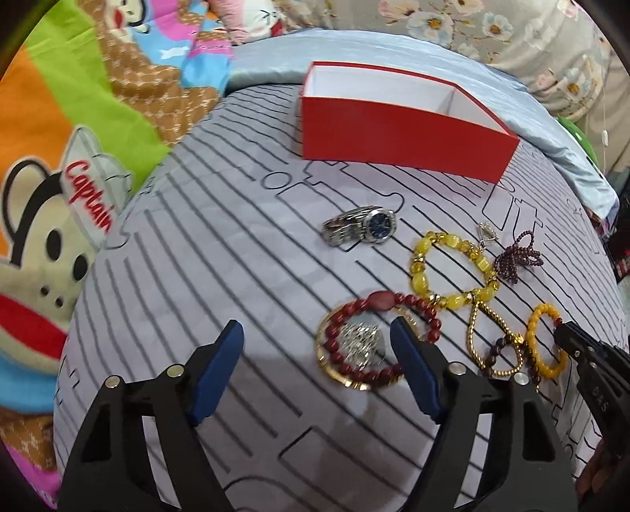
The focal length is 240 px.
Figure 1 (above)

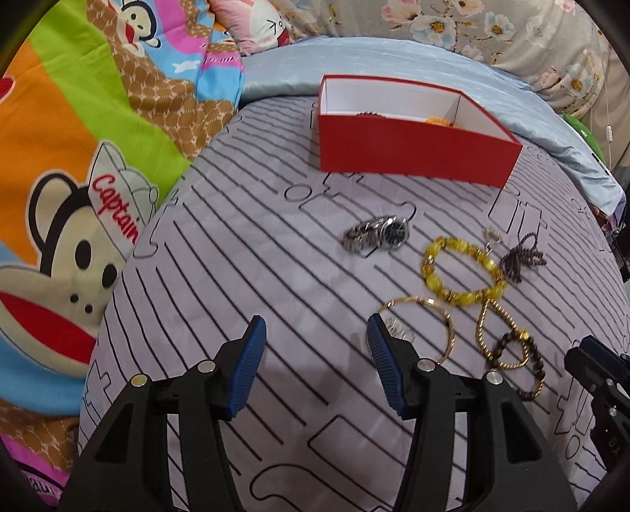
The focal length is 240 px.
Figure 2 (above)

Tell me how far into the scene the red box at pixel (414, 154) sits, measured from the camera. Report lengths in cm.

21.0 cm, roughly.

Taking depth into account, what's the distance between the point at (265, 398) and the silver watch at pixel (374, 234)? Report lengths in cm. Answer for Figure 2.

Looks like 13.9 cm.

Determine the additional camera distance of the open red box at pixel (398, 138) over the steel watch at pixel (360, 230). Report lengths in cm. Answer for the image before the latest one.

Close to 2.7 cm.

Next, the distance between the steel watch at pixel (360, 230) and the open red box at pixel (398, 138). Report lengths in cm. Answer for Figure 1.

Roughly 10.2 cm.

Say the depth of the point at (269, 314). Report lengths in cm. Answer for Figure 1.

About 14.1 cm from the camera.

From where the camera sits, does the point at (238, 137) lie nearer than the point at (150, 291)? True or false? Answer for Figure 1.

false

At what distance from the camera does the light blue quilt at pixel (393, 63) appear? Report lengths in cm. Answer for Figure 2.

47.8 cm or so.

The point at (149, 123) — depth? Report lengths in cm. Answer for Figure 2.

I'd say 24.9 cm.

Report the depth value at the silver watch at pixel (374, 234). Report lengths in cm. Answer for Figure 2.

18.1 cm.

